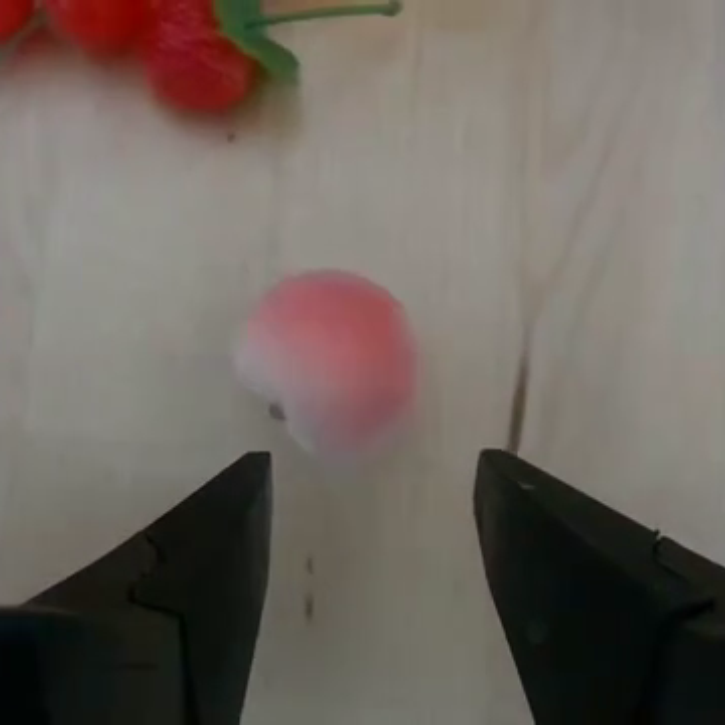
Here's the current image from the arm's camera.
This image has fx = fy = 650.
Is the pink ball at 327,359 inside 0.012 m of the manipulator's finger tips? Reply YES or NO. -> NO.
